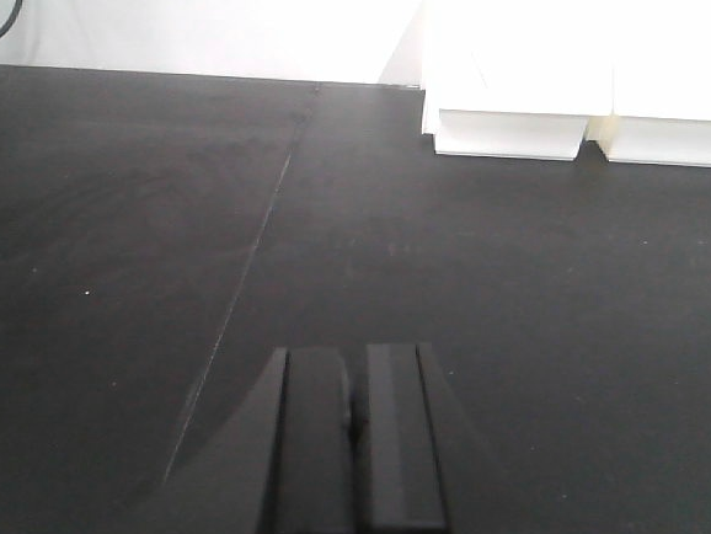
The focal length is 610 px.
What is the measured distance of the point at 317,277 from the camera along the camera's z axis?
0.407m

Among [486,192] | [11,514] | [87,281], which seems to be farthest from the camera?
[486,192]

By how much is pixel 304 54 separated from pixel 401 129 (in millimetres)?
201

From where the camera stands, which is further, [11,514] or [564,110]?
[564,110]

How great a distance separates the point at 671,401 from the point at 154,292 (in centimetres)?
30.4

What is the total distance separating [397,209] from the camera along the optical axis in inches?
18.99

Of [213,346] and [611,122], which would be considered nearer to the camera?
[213,346]

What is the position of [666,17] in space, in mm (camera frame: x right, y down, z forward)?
(344, -277, 673)

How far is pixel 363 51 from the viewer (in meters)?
0.731

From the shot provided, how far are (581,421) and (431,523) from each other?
0.866ft

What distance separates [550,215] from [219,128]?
0.336 metres

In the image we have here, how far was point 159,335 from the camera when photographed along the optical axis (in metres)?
0.357

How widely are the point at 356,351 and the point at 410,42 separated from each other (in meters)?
0.492

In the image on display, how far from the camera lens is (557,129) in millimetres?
544

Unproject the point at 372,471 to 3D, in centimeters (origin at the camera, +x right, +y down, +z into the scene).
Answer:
(0.2, 2.7, 8.2)

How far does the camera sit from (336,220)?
0.468m

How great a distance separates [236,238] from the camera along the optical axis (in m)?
0.445

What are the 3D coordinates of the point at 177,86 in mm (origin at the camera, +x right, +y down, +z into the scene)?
(-211, -214, 716)

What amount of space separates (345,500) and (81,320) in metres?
0.330

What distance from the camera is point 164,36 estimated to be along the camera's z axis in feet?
2.428

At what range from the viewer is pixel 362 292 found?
1.291 ft

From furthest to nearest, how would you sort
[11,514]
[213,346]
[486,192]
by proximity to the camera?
[486,192]
[213,346]
[11,514]

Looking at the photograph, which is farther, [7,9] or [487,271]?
[7,9]
